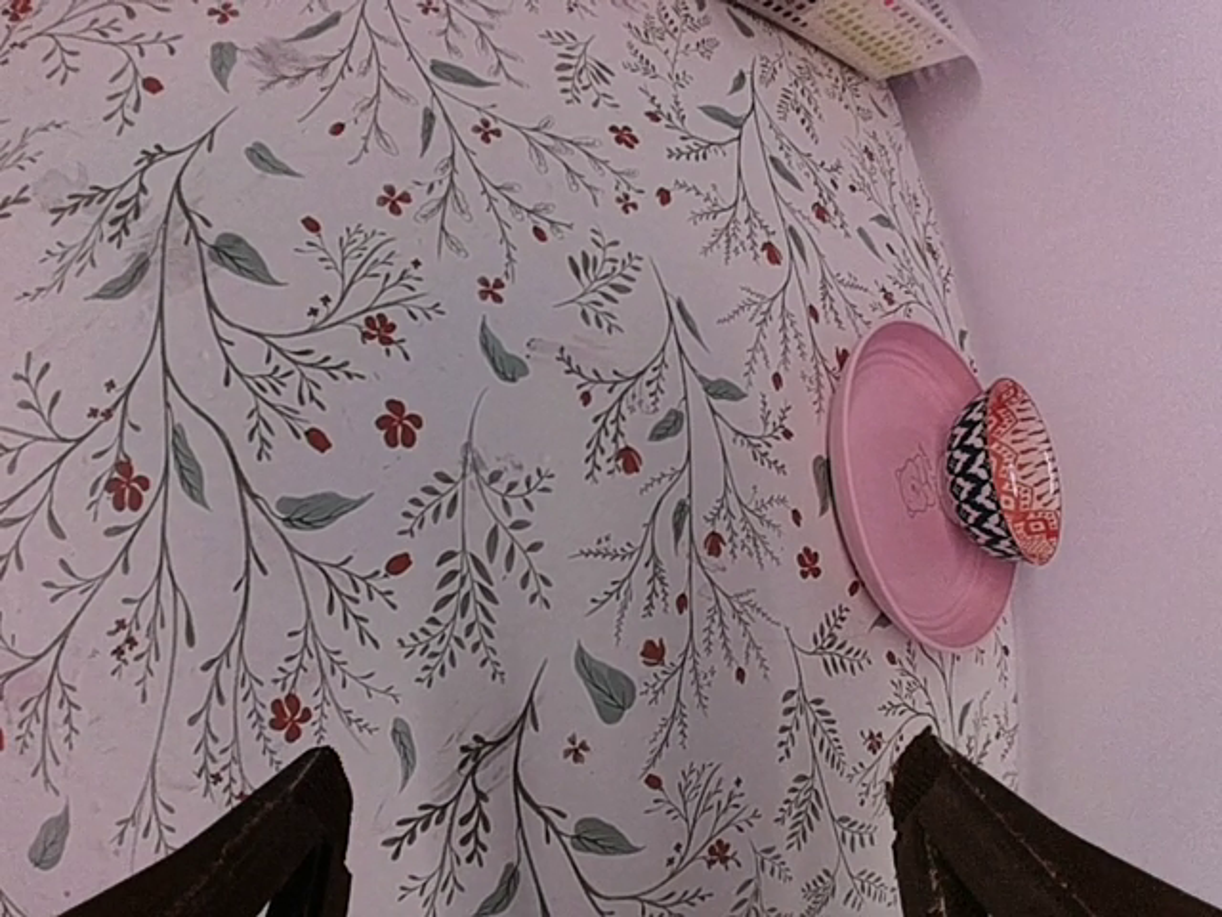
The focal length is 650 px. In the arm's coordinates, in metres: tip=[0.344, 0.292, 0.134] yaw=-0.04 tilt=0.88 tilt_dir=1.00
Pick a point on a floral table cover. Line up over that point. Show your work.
Floral table cover: at (434, 323)
Spot straight below the gripper: (420, 710)
Gap right in the picture ≈ -0.002 m
Gap up in the picture ≈ 0.137 m
Picture right, in the arm's axes = (cos(yaw), sin(yaw)) = (cos(-0.04), sin(-0.04)) = (0.999, -0.040)
Picture up, in the arm's axes = (-sin(yaw), cos(yaw)) = (0.040, 0.999)
Move = gap right × picture right + gap up × picture up = -0.002 × (0.999, -0.040) + 0.137 × (0.040, 0.999) = (0.003, 0.137) m
Goal = tip + move = (0.344, 0.292) + (0.003, 0.137) = (0.347, 0.429) m
Distance to move = √(0.003² + 0.137²) = 0.137 m
Lined up before the move (within 0.02 m)? 0.137 ≥ 0.02, so no
